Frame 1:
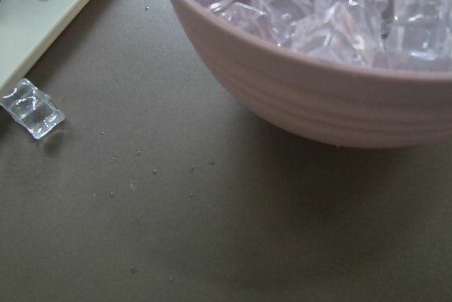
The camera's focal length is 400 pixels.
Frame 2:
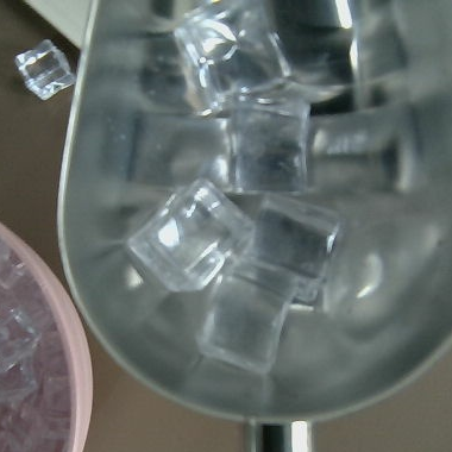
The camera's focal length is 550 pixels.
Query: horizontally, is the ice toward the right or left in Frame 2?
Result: left
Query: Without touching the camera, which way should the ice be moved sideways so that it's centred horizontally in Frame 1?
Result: right
